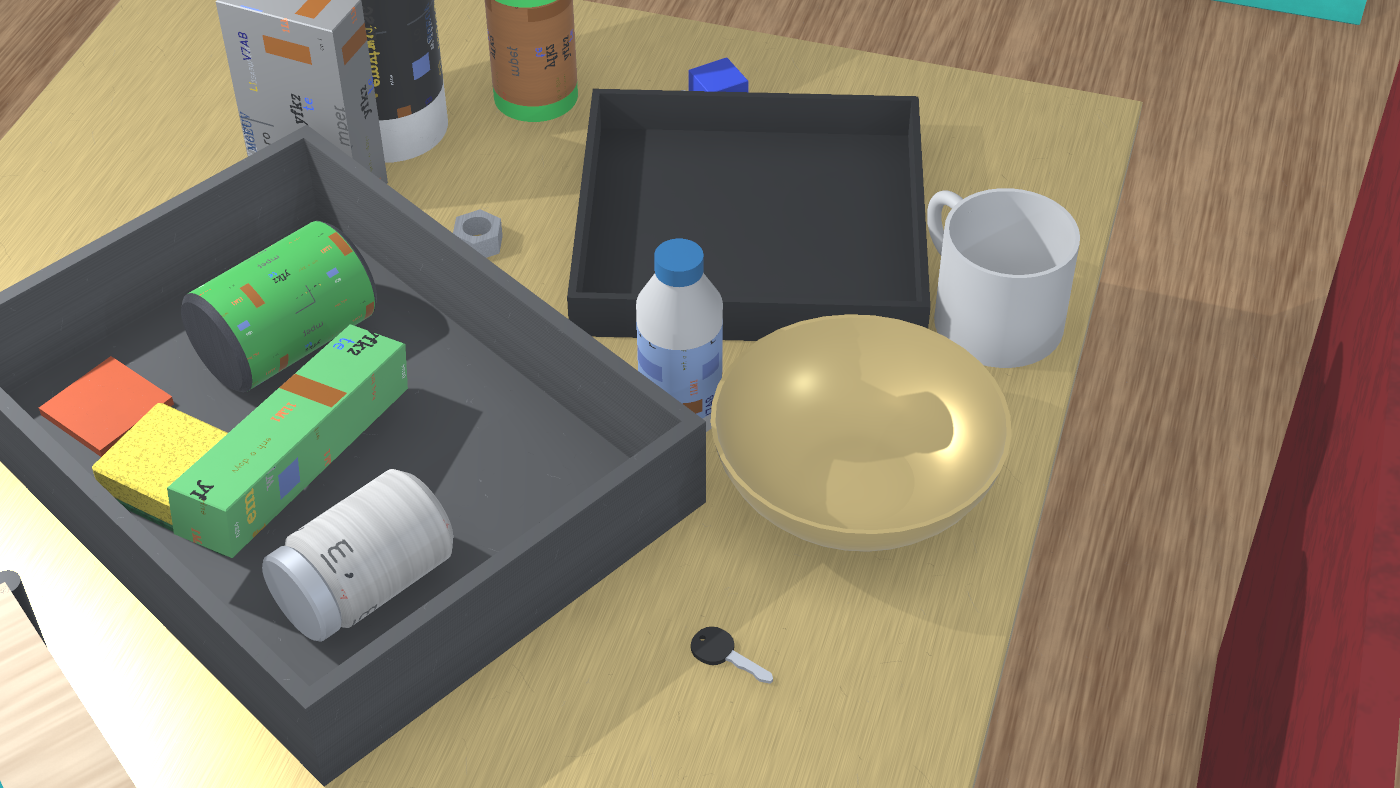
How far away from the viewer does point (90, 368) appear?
1.362 m

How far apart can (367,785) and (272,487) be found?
7.51 inches

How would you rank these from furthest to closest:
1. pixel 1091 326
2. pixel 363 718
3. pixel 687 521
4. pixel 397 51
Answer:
pixel 1091 326 > pixel 397 51 > pixel 687 521 > pixel 363 718

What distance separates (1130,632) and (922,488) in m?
0.822

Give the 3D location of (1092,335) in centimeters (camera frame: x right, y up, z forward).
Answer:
(44.9, 6.7, 232.6)

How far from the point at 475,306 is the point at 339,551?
0.244 m

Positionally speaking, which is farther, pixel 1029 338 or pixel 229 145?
pixel 229 145

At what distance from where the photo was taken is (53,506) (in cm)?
126.5

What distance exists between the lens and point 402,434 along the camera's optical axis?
4.331 feet

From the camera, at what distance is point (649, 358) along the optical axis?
1.279 metres

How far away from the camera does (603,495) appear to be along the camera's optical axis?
46.81 inches

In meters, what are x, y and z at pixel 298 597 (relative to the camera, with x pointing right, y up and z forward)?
(-0.232, -0.117, 1.171)

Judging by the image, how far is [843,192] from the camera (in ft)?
4.877

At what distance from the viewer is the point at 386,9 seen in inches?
55.89

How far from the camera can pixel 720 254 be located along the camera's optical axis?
144.0cm

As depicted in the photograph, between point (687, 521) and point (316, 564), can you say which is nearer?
point (316, 564)

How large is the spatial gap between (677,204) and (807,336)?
0.688ft
